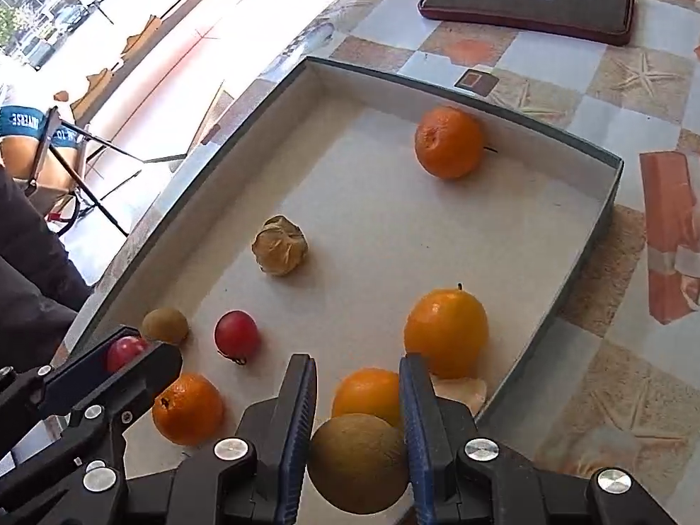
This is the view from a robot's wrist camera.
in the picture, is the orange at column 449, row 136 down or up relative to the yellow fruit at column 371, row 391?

up

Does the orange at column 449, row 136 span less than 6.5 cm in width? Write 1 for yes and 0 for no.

1

